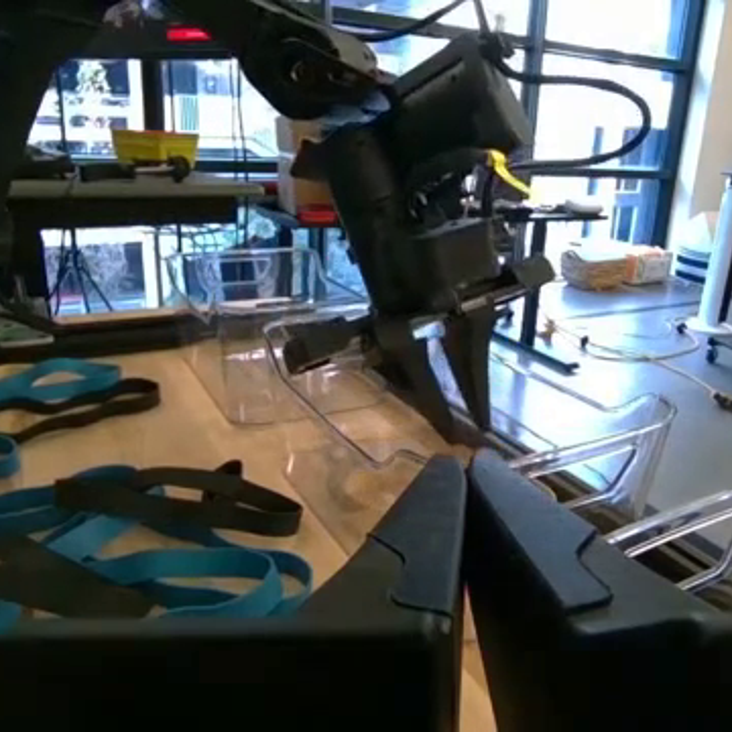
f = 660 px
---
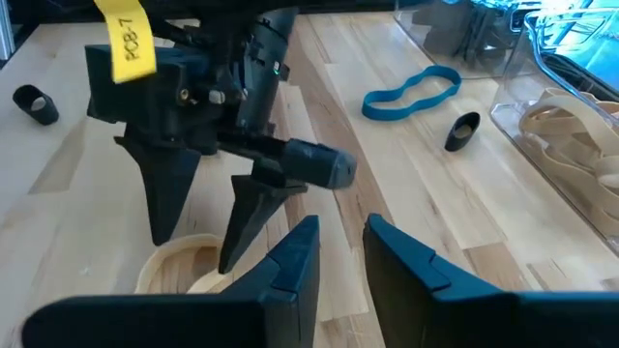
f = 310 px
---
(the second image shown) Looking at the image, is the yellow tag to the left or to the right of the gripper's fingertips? Left.
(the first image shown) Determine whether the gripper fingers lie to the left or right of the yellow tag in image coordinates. Left.
